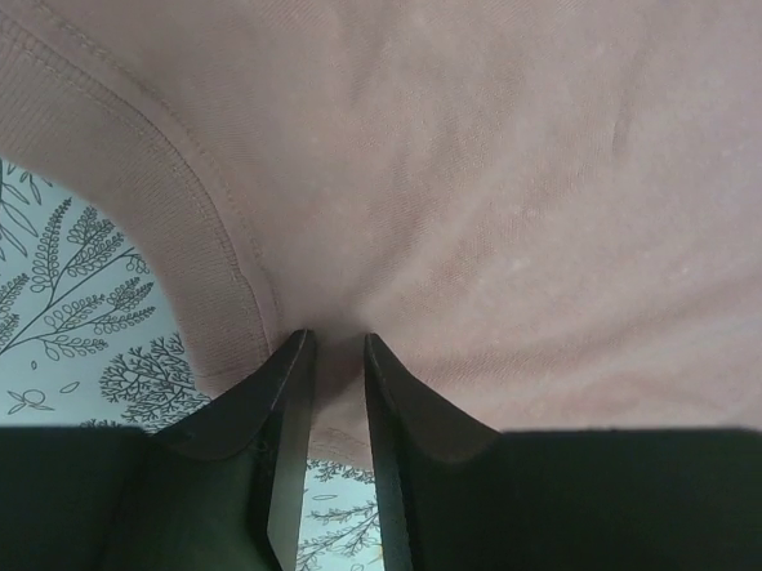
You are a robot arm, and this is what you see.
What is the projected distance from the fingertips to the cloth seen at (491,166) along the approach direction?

The cloth seen at (491,166): 2.4 centimeters.

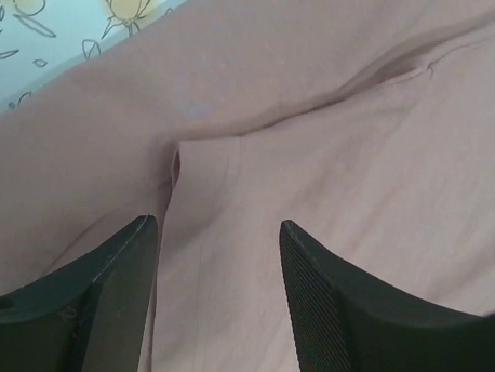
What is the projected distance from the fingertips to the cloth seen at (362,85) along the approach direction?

The cloth seen at (362,85): 7.7 centimeters.

